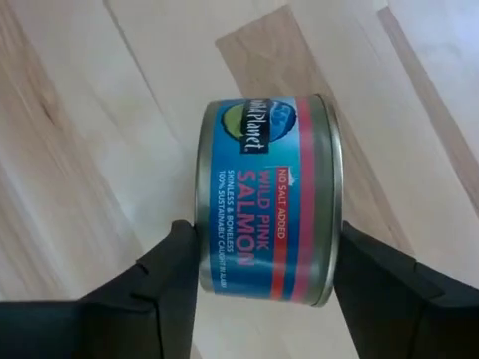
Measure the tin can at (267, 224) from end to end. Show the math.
Actual size ≈ 6.3 cm
Edge pixels: (266, 298), (271, 98)
Size in pixels = √((271 − 266)² + (298 − 98)²) = 200 px
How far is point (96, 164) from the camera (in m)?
0.171
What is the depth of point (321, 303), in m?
0.101
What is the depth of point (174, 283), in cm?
6.8
